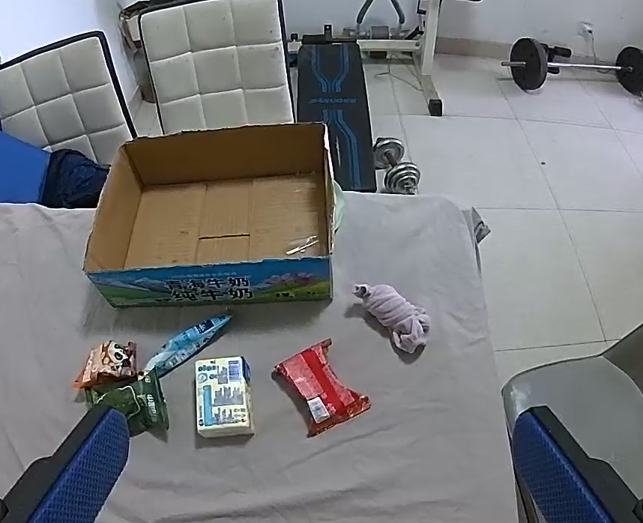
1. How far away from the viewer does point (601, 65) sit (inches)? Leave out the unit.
85.9
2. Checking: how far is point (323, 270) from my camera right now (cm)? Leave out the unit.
58.1
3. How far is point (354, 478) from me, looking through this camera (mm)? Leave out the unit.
504
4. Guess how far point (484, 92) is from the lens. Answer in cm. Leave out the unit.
215.4
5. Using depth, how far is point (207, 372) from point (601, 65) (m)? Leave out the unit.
2.736
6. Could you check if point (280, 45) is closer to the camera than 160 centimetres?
Yes
